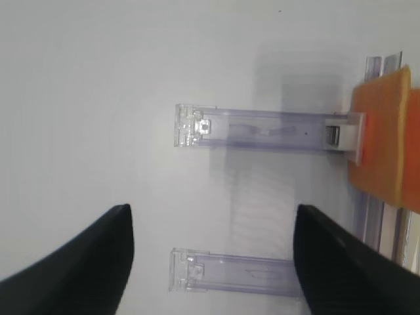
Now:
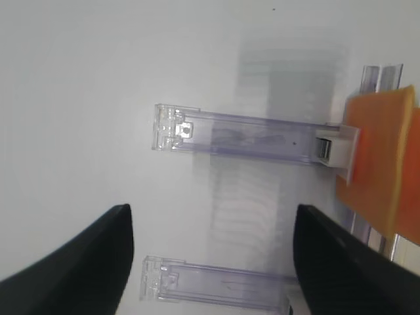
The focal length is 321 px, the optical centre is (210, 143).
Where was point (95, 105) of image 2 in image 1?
[121, 109]
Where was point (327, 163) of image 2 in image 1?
[337, 148]
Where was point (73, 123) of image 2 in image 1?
[102, 127]
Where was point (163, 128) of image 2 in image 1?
[183, 126]
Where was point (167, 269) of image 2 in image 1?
[192, 259]
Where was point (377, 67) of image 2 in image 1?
[379, 58]
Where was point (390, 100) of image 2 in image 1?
[389, 81]
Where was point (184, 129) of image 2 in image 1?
[203, 126]
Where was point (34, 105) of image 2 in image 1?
[67, 113]
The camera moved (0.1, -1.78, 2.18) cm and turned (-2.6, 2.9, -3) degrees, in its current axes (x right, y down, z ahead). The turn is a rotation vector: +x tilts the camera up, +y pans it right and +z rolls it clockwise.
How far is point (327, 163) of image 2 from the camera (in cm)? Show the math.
Match in image 1: (337, 148)
Lens distortion: small
With the camera's turn undone = (337, 148) rotated by (2.6, -2.9, 3) degrees = (319, 140)
Parallax in y = 140 − 163 = -23 px
Pixels from centre = 140 − 143 = -3 px
Depth = (focal length × move down − pixels from centre × move ahead) / parallax = (321 × (-1.78) − (-3) × 2.18) / (-23) = (-571.38 − (-6.54)) / (-23) = -564.84 / (-23) = 24.6 cm
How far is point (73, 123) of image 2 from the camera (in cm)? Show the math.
Match in image 1: (102, 127)
Lens distortion: small
With the camera's turn undone = (102, 127) rotated by (2.6, -2.9, 3) degrees = (85, 106)
Parallax in y = 106 − 123 = -17 px
Pixels from centre = 106 − 143 = -37 px
Depth = (focal length × move down − pixels from centre × move ahead) / parallax = (321 × (-1.78) − (-37) × 2.18) / (-17) = (-571.38 − (-80.66)) / (-17) = -490.72 / (-17) = 28.9 cm
